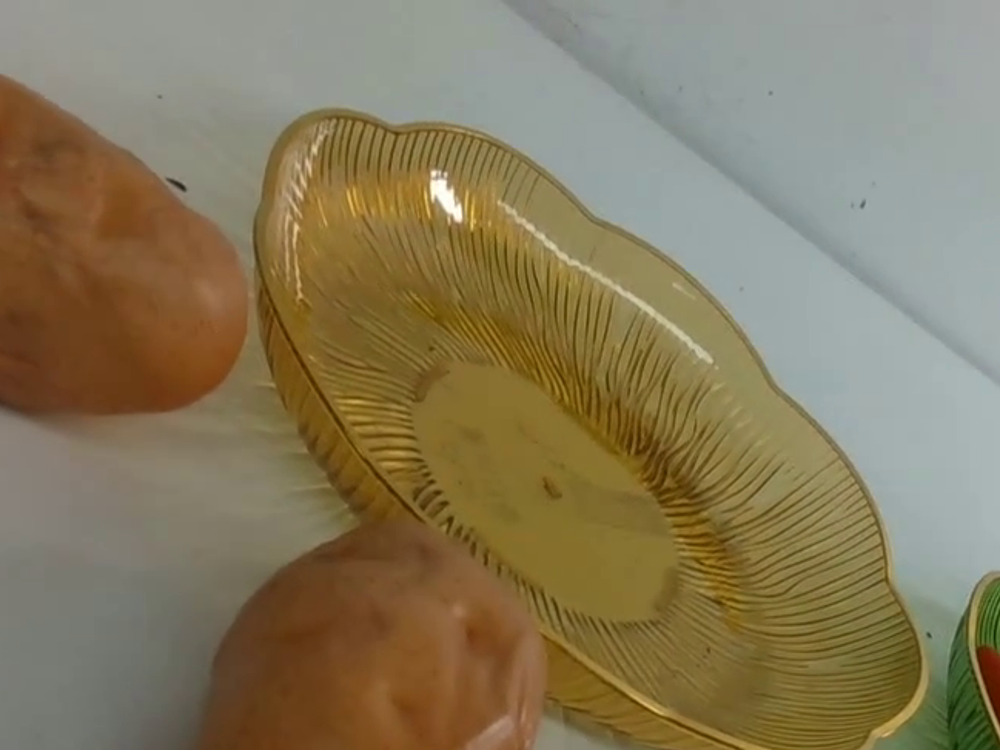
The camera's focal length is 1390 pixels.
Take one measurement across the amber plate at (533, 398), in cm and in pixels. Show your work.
Real size ≈ 23.7 cm
Opposite edges: (275, 151), (879, 737)
Size in the image = √((879 − 275)² + (737 − 151)²) = 842 px
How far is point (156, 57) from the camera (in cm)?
45.2
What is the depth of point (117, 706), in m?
0.279
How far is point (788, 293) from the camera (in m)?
0.735
